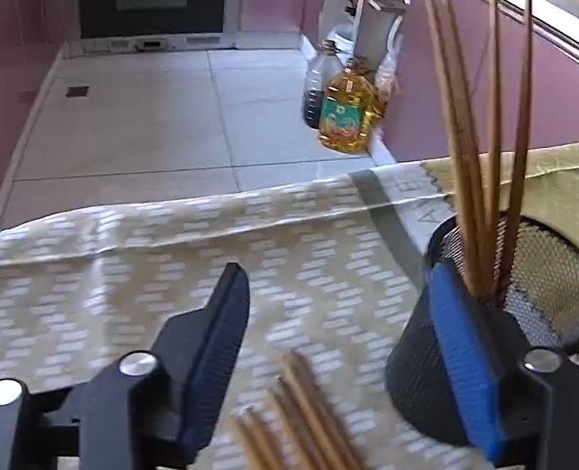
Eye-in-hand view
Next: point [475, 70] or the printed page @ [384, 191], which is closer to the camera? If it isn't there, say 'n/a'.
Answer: n/a
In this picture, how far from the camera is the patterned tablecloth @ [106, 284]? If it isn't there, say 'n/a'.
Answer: 26.9 cm
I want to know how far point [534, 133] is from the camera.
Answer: 83.7 cm
